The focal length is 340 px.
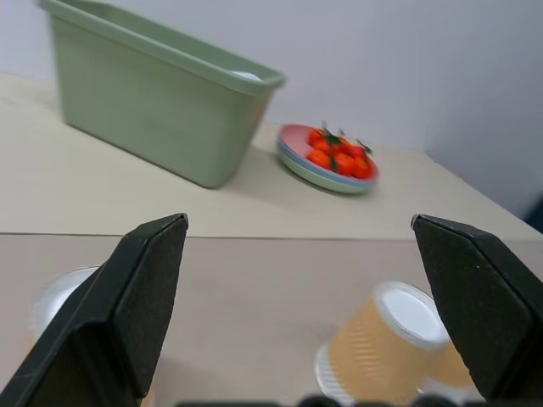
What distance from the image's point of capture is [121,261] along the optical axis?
0.227ft

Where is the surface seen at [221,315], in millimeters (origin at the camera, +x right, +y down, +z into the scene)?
(-39, 88, 266)

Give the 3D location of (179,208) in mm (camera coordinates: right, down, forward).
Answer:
(-101, 4, 369)

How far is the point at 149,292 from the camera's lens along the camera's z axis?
7.2 centimetres

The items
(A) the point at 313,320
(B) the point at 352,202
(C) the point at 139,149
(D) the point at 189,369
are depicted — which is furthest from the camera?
(B) the point at 352,202

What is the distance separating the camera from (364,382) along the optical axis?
218mm

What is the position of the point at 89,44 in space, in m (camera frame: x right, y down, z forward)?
(-0.202, -0.179, 0.368)

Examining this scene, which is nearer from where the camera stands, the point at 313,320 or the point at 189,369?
the point at 189,369

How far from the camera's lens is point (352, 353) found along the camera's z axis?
228 mm

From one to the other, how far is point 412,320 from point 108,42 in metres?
0.395

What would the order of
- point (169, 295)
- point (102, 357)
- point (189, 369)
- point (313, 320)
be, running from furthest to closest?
1. point (313, 320)
2. point (189, 369)
3. point (169, 295)
4. point (102, 357)

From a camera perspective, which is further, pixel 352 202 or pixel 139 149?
pixel 352 202

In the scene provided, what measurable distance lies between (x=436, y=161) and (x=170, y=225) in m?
1.079

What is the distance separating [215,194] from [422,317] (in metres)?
0.276

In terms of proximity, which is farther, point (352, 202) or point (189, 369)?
point (352, 202)

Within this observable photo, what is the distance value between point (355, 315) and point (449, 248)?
0.173m

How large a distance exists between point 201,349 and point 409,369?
0.139 meters

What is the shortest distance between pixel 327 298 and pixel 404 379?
11.7cm

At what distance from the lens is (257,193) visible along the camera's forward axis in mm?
454

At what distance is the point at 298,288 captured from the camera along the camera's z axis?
321mm

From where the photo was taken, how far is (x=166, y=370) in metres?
0.215

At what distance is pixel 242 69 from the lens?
470 millimetres

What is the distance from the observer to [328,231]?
0.432m
